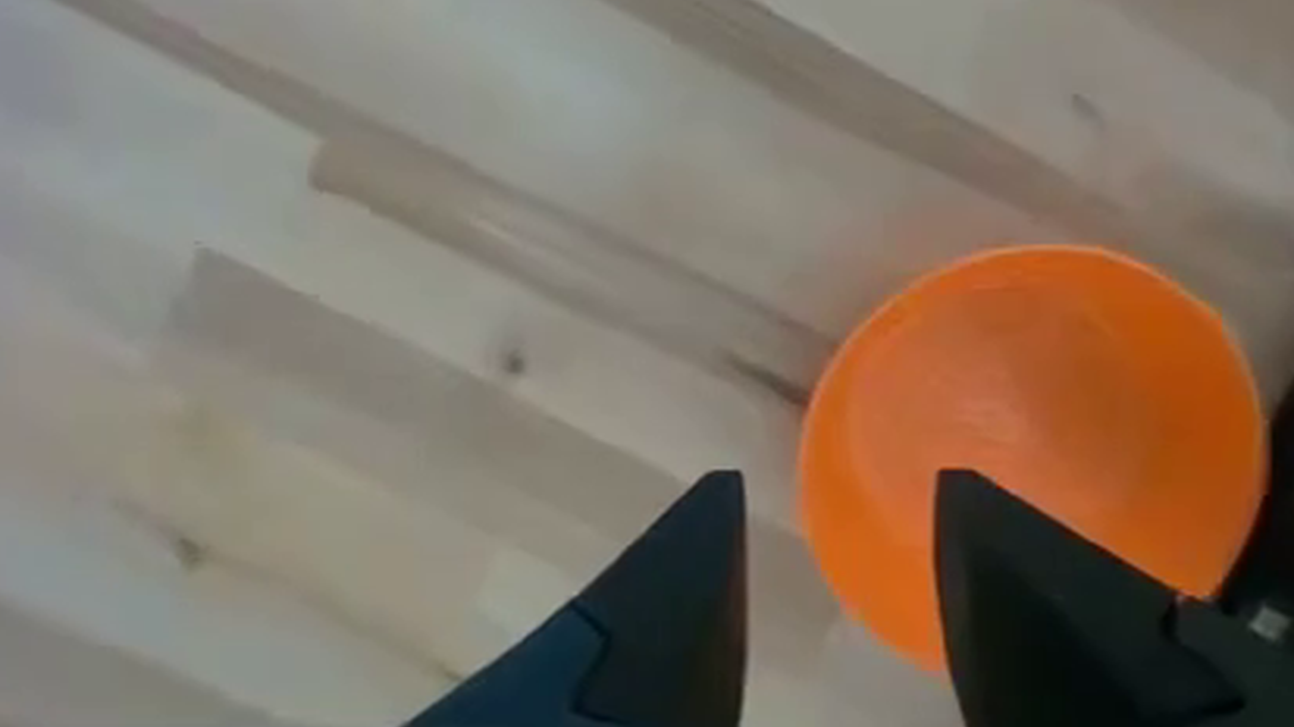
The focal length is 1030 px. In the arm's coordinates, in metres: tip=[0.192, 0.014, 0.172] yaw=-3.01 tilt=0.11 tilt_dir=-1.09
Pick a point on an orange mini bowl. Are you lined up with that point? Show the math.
Orange mini bowl: pixel (1044, 371)
Going straight down, the gripper lands at: (828, 248)
Gap right in the image: about 0.062 m
Gap up in the image: about -0.034 m
Image right, in the arm's axes = (cos(yaw), sin(yaw)) = (cos(-3.01), sin(-3.01)) = (-0.991, -0.131)
Image up, in the arm's axes = (-sin(yaw), cos(yaw)) = (0.131, -0.991)
Move = gap right * image right + gap up * image up = 0.062 * (-0.991, -0.131) + (-0.034) * (0.131, -0.991) = (-0.066, 0.026) m
Goal = tip + move = (0.192, 0.014) + (-0.066, 0.026) = (0.126, 0.040) m
Length of the move = sqrt((-0.066)^2 + 0.026^2) = 0.071 m
Lined up (within 0.02 m)? 0.071 >= 0.02, so no
